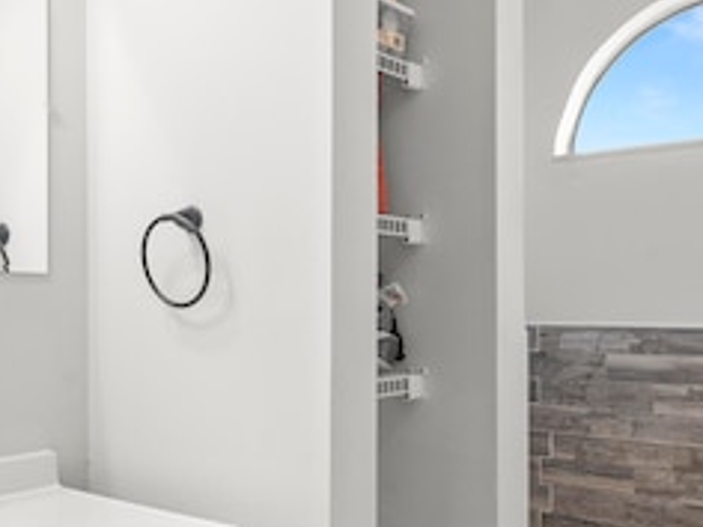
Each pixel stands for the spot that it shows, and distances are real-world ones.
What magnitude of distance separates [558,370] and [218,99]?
2.19 meters

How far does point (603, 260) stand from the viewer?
324 centimetres

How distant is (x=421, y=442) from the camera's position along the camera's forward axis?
6.80 feet

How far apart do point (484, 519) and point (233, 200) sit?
100 centimetres

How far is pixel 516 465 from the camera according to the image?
2.04 m

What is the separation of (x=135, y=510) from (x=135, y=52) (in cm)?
88

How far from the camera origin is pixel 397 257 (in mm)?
2138

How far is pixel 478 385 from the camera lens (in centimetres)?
201

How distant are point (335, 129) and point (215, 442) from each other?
58 cm

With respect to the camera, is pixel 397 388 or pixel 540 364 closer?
pixel 397 388

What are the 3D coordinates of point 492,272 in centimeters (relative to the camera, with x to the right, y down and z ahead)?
(31, 3, 200)

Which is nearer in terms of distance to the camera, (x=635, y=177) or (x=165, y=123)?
(x=165, y=123)

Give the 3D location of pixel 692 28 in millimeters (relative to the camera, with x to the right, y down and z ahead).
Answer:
(1163, -809, 3241)

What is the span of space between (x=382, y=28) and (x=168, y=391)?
1.01 metres

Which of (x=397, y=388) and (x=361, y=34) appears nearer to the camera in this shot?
(x=361, y=34)

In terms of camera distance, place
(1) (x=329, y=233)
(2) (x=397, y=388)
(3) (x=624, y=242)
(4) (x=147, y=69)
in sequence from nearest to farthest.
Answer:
1. (1) (x=329, y=233)
2. (4) (x=147, y=69)
3. (2) (x=397, y=388)
4. (3) (x=624, y=242)

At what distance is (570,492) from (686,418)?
19.7 inches

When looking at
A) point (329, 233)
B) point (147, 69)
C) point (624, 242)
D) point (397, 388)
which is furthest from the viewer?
point (624, 242)

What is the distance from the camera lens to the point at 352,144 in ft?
4.66

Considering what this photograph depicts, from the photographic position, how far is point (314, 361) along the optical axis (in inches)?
53.9

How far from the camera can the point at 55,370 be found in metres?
1.61

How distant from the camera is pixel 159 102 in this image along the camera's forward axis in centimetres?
159

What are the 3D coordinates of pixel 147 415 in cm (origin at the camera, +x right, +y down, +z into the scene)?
(-40, 30, 157)
